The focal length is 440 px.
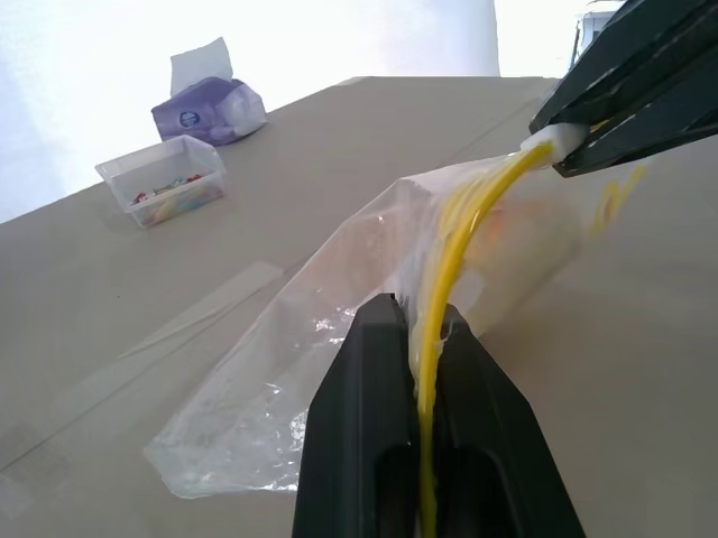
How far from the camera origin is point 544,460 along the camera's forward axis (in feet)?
0.193

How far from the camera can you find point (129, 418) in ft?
0.693

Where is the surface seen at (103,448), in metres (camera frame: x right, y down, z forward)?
(-0.116, 0.080, 0.199)

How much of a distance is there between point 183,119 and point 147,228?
0.246 m

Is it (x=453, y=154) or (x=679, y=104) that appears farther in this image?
(x=453, y=154)

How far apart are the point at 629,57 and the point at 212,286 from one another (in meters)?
0.270

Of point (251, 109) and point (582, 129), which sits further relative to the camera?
point (251, 109)

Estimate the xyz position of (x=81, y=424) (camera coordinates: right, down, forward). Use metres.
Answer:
(-0.136, 0.074, 0.215)

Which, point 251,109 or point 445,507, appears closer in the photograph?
point 445,507

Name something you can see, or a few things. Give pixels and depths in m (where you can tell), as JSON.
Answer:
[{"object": "small white slider", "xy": [552, 139], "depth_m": 0.081}, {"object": "clear plastic bag", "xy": [338, 337]}]

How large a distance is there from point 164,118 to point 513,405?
0.644 metres

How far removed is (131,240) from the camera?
0.391 m

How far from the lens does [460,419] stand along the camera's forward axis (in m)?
0.060

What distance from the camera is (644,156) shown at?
0.082m

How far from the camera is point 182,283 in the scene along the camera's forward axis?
0.309 m

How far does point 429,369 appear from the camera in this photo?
0.066 metres

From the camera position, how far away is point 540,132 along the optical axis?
0.273 feet

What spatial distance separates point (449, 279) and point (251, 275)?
0.244 m
